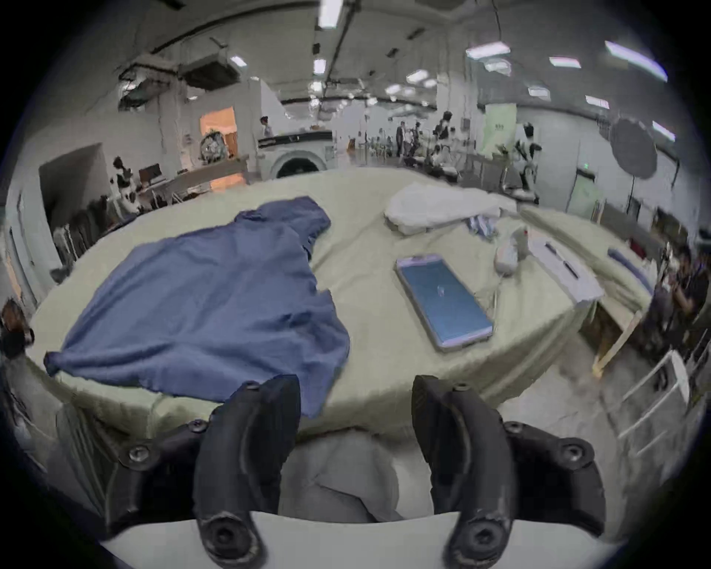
Say the depth of the surface at column 305, row 368.
A) 9 centimetres B) 16 centimetres
B

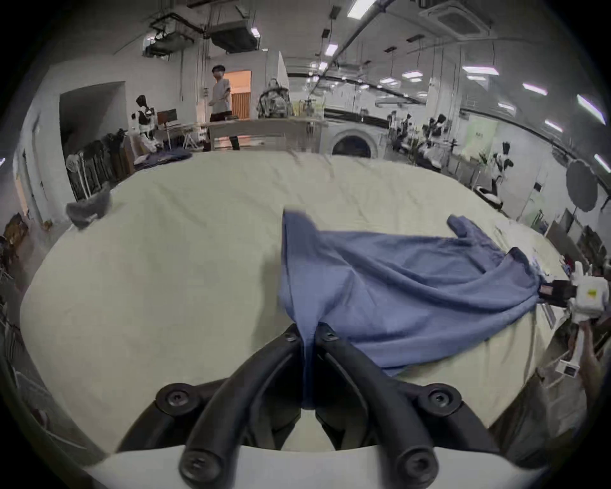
Say the depth of the surface at column 417, row 160.
A) 176 centimetres B) 350 centimetres
B

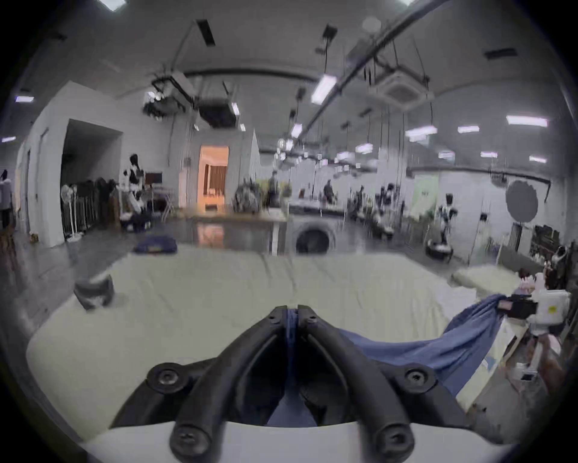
Say the depth of the surface at column 165, row 182.
A) 774 centimetres B) 474 centimetres C) 2059 centimetres D) 1262 centimetres
B

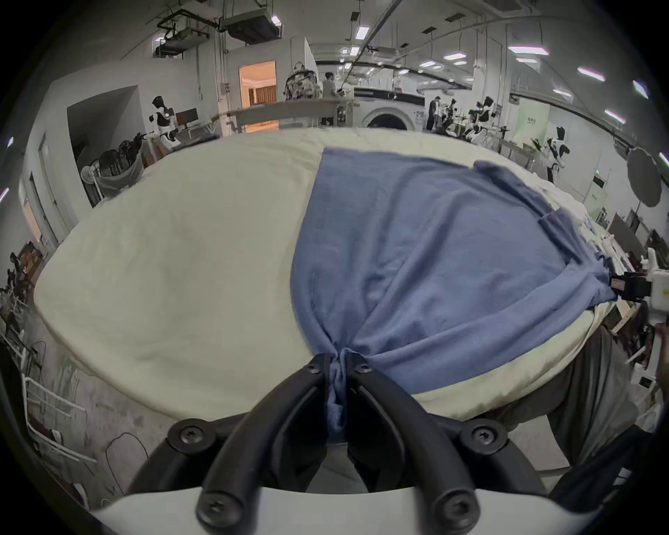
Say the depth of the surface at column 327, row 246.
A) 10 centimetres B) 18 centimetres C) 6 centimetres
B

